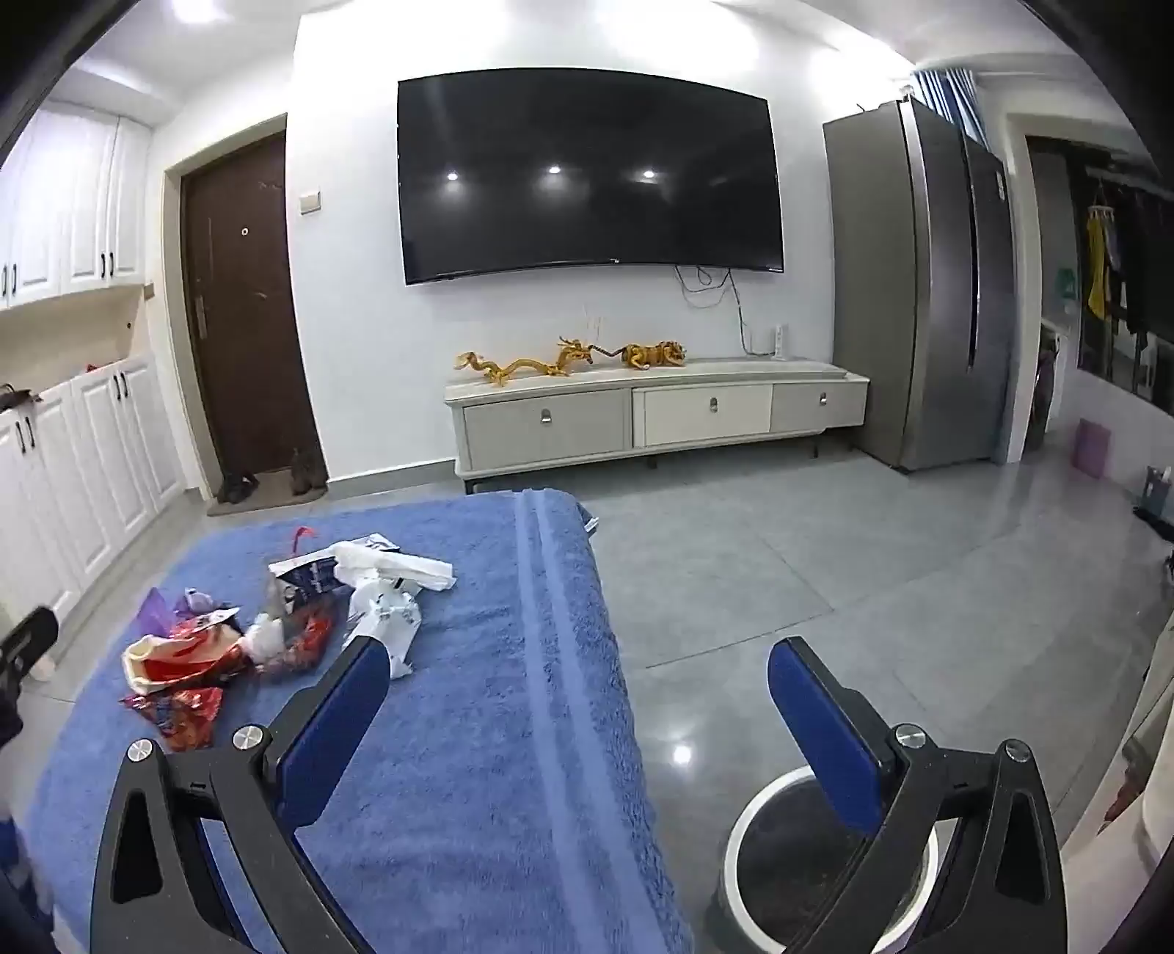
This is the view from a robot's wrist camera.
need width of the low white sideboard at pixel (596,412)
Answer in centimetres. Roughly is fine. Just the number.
32
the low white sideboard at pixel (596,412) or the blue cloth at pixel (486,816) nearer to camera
blue cloth
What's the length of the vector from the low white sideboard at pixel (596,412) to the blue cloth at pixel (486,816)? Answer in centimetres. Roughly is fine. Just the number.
144
